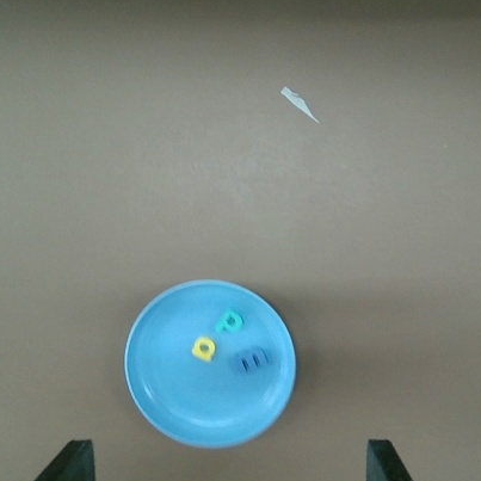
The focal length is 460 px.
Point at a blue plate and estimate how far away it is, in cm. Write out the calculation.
Location: (219, 401)
Opposite edges: (125, 364), (295, 364)
Size in the image = 295 − 125 = 170 px
Physical size ≈ 19.7 cm
Depth = focal length × physical size / size in the image = 460 × 19.7 / 170 = 53.3 cm
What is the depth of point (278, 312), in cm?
55.4
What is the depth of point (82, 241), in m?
0.547
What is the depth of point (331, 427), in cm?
56.9
